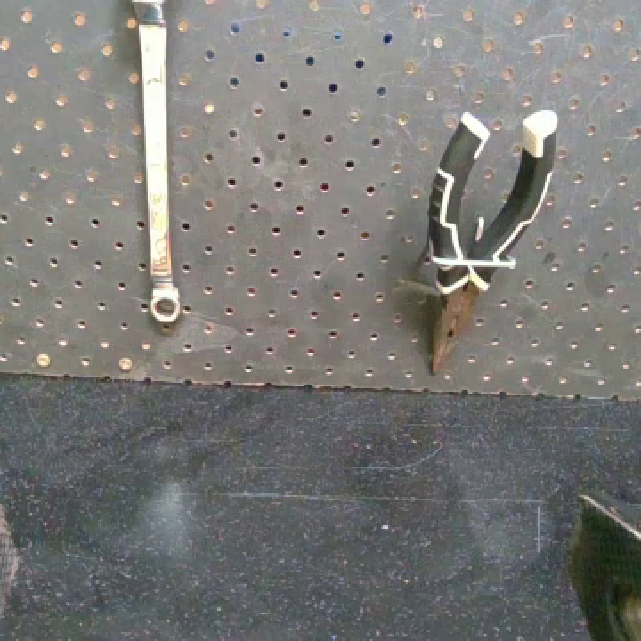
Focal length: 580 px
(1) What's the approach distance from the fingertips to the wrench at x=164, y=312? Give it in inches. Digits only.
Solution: 9.8
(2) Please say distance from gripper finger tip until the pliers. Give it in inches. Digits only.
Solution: 9.8
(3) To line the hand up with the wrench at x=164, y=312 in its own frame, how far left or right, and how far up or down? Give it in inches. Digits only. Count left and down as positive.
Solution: (+3.4, +3.2)
